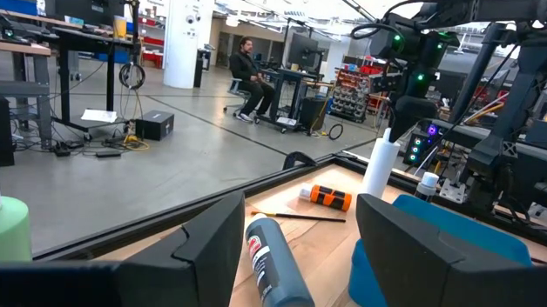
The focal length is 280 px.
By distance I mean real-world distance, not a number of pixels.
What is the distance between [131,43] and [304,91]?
8.327ft

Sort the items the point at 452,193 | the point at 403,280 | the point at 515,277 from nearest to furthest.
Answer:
the point at 515,277 → the point at 403,280 → the point at 452,193

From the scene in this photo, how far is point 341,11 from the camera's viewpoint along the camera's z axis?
17.028ft

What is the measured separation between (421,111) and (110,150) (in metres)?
2.823

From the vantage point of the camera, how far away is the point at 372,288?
0.314 m

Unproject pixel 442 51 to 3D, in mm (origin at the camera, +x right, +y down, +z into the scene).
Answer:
(300, -181, 493)

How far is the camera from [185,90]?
220.36 inches

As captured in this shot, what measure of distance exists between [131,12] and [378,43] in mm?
2932

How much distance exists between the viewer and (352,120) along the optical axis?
5359 millimetres

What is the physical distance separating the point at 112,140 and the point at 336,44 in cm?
415.3

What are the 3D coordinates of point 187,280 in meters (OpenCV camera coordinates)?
(-0.017, 0.025, 0.056)

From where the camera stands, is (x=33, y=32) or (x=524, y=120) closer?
(x=524, y=120)

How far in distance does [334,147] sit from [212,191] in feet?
7.773

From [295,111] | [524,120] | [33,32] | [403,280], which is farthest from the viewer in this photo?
[295,111]

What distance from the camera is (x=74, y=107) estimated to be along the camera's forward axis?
3.438 meters

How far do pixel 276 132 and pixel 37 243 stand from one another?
10.695ft

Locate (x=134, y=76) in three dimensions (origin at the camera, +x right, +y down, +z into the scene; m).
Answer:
(-1.589, -0.877, 3.231)

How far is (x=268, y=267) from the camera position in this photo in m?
0.298

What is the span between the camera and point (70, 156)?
7.962ft

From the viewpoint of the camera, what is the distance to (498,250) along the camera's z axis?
0.429m

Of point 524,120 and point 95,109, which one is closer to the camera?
point 524,120

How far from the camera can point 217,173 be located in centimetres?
263.8

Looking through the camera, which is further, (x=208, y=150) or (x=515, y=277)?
(x=208, y=150)
